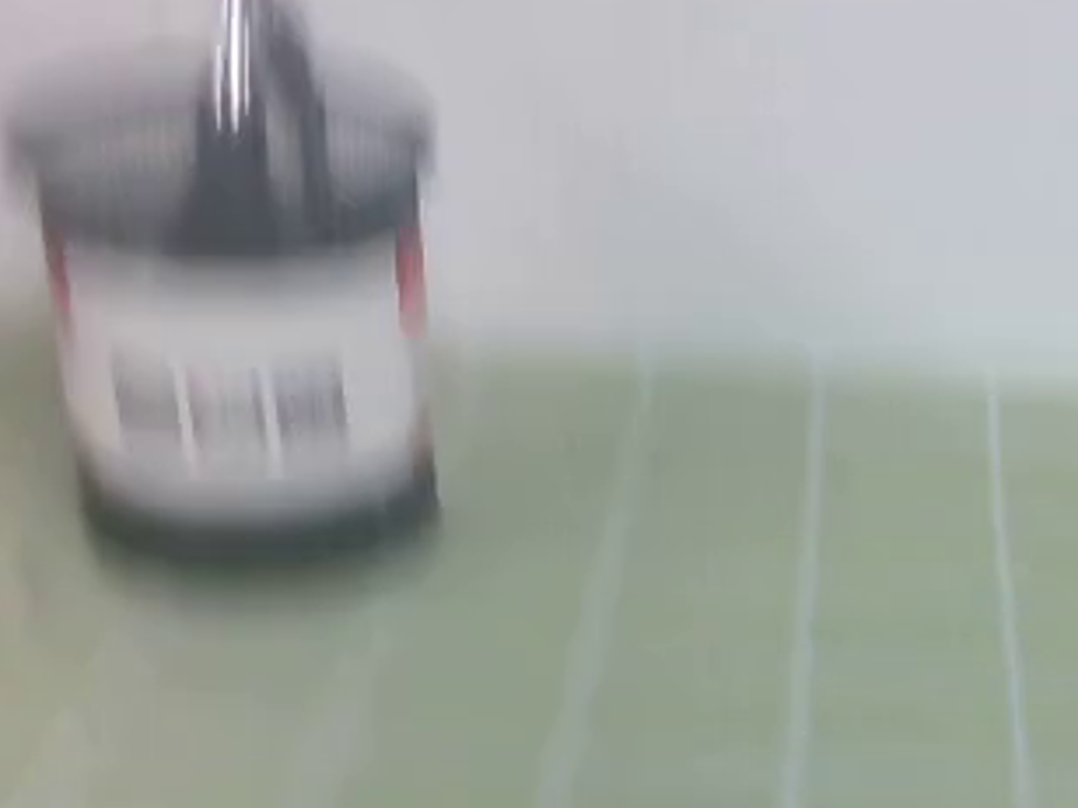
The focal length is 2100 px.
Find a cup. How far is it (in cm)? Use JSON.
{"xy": [236, 295], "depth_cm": 44.3}
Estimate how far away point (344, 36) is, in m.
0.566
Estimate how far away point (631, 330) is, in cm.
56.8
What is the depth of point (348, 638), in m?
0.429
